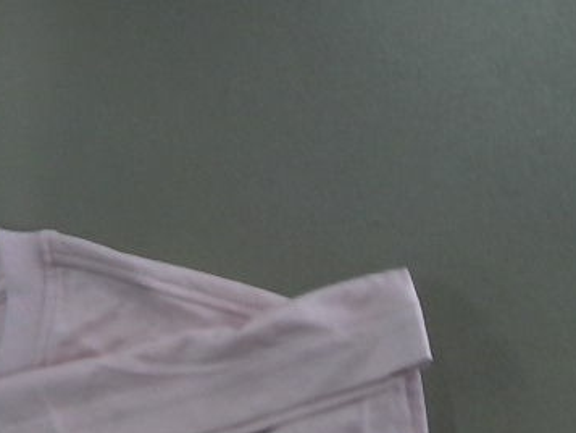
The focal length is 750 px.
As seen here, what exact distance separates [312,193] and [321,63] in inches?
2.00

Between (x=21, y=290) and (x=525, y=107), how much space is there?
0.672ft

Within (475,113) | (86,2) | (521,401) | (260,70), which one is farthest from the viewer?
(86,2)

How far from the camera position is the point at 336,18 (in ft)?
0.949

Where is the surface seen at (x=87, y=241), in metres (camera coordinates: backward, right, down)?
(-0.294, -0.079, 0.010)

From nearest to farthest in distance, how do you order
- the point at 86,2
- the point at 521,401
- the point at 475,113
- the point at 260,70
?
the point at 521,401 < the point at 475,113 < the point at 260,70 < the point at 86,2

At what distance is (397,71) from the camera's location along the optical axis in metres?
0.280

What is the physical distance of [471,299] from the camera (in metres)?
0.258

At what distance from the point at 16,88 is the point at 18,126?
0.017 metres

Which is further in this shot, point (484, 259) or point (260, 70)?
point (260, 70)

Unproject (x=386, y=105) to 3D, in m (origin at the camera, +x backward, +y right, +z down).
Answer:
(-0.278, 0.037, -0.041)

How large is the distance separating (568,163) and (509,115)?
27 millimetres

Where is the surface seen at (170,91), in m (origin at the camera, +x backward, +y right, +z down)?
(-0.300, -0.047, -0.050)

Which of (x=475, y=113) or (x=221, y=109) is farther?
(x=221, y=109)

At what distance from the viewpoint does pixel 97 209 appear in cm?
29.7

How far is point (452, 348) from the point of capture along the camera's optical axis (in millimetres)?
257

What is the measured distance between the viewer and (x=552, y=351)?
0.249 m

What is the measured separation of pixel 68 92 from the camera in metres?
0.310

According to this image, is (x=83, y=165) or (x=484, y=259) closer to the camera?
(x=484, y=259)

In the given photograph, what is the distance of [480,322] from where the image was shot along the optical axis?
0.840 ft

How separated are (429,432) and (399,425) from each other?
10mm

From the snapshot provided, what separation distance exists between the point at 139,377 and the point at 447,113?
150mm

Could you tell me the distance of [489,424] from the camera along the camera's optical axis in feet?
0.817
